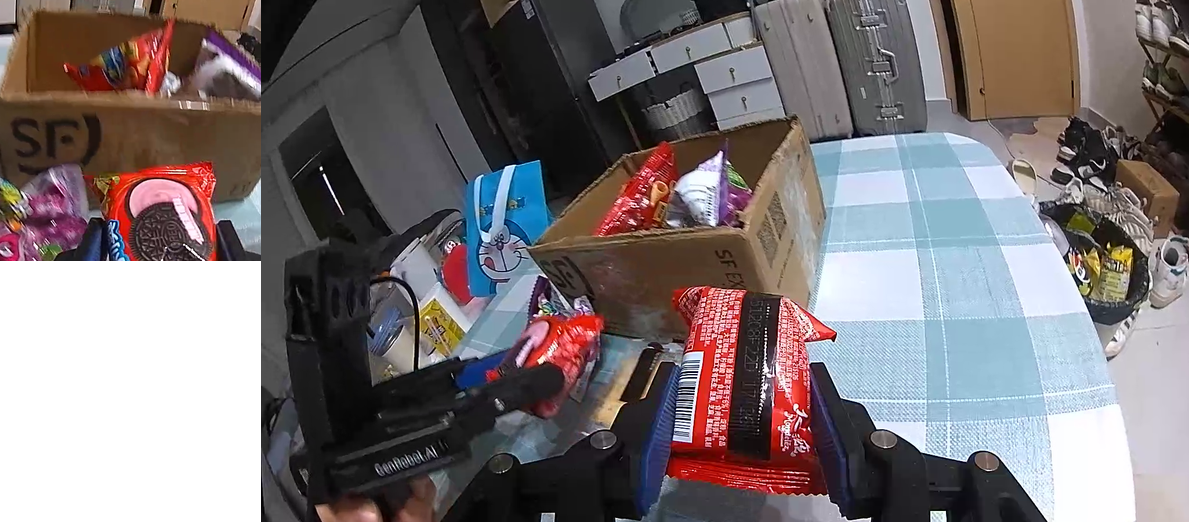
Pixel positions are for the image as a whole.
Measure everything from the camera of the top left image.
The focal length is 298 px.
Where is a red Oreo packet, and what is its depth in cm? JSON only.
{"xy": [165, 239], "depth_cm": 11.6}
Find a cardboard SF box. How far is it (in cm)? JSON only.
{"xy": [121, 142], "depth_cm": 20.9}
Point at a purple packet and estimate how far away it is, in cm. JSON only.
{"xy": [238, 74], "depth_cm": 26.2}
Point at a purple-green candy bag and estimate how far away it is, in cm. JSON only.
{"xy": [20, 224], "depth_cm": 18.7}
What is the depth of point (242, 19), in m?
2.975
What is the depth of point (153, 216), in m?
0.122
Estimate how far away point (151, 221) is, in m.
0.121
